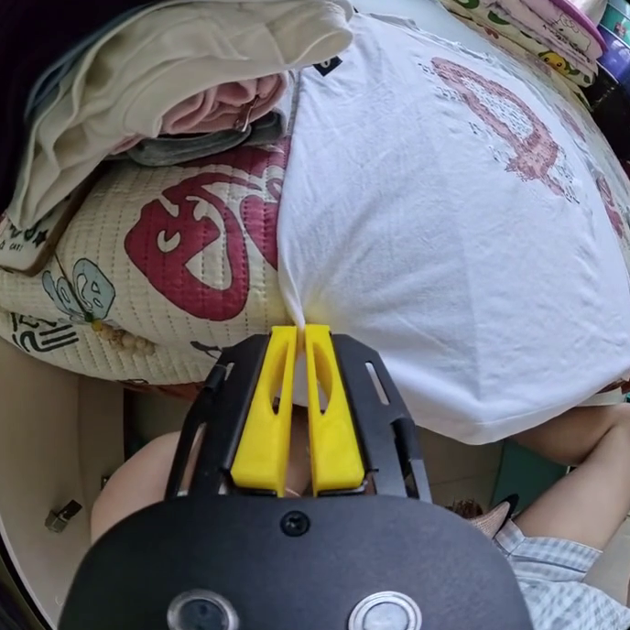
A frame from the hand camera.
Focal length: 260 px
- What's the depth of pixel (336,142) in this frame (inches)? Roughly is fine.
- About 10 in
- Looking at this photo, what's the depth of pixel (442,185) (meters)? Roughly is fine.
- About 0.24 m
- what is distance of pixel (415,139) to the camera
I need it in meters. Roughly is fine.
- About 0.26 m
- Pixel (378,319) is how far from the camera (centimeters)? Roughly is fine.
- About 21 cm
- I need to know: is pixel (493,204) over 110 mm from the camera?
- Yes
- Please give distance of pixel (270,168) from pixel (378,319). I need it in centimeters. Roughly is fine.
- About 18 cm
